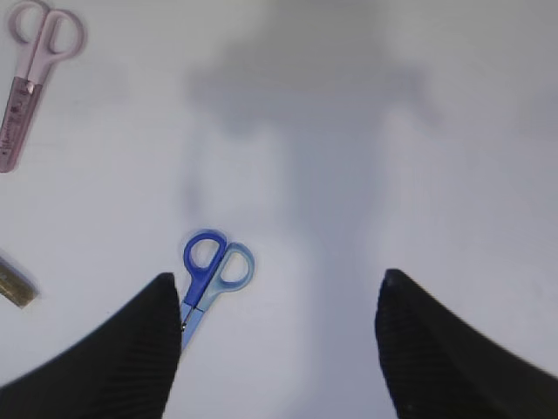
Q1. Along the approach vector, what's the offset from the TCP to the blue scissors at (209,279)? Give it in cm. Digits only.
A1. 16.2

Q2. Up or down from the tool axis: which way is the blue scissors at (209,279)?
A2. down

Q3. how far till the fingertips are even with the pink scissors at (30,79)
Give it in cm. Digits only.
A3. 21.7

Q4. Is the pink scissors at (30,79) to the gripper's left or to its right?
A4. left

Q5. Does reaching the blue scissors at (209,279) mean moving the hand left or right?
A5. left

